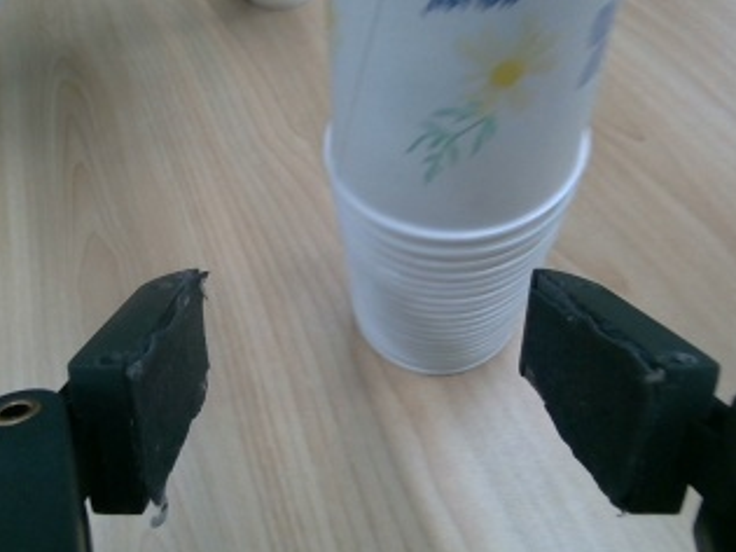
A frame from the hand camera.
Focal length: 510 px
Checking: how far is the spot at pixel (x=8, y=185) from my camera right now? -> 290 mm.
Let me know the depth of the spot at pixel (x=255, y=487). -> 197 mm.
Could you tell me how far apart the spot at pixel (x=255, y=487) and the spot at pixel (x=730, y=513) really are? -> 168 mm.
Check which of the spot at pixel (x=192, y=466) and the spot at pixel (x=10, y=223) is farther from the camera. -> The spot at pixel (x=10, y=223).
